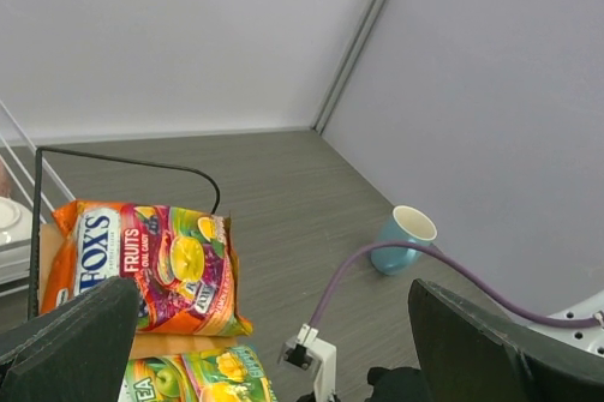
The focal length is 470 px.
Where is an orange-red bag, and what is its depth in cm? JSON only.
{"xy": [177, 251], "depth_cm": 39.8}
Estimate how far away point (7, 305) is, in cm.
51.6
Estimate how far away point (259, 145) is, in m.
0.987
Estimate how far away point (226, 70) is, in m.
0.893
